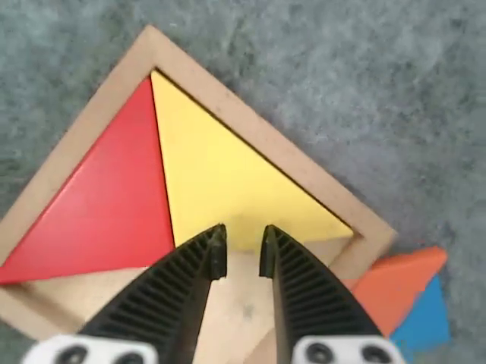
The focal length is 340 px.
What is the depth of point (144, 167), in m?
0.123
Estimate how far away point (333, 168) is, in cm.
13.9
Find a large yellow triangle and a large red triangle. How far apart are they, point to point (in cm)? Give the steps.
Large yellow triangle: at (220, 175), depth ~ 12.5 cm
Large red triangle: at (98, 189), depth ~ 12.3 cm
Offset across the image ~ 4.4 cm
Depth offset = 12.5 - 12.3 = 0.2 cm
Distance = sqrt(offset across the image**2 + depth offset**2) = sqrt(4.4**2 + 0.2**2) = 4.4 cm
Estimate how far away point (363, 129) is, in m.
0.137
